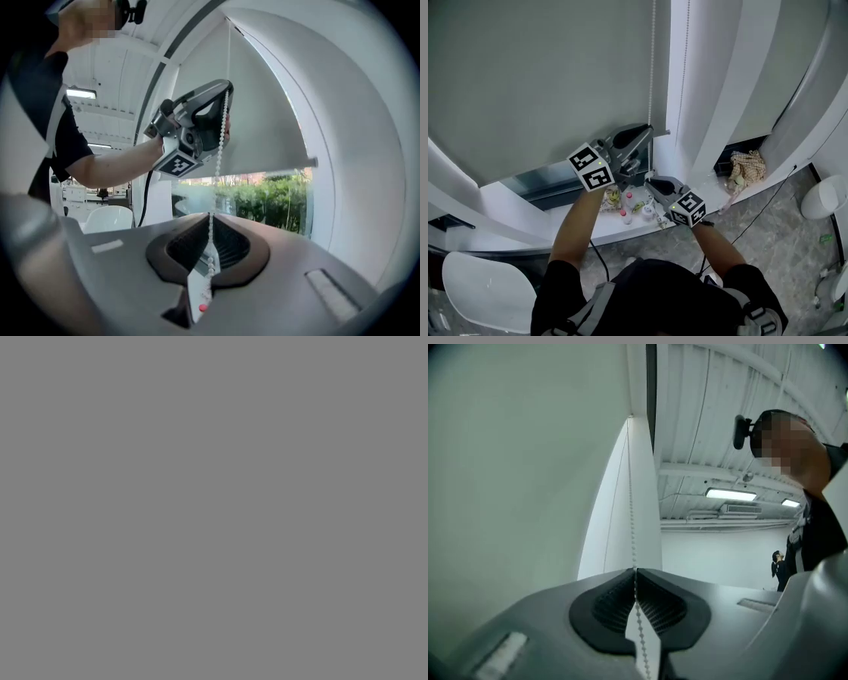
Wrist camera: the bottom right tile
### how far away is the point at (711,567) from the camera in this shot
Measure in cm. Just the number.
224.8

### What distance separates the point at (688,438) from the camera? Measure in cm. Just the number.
132.0

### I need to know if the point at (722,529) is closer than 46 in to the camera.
no

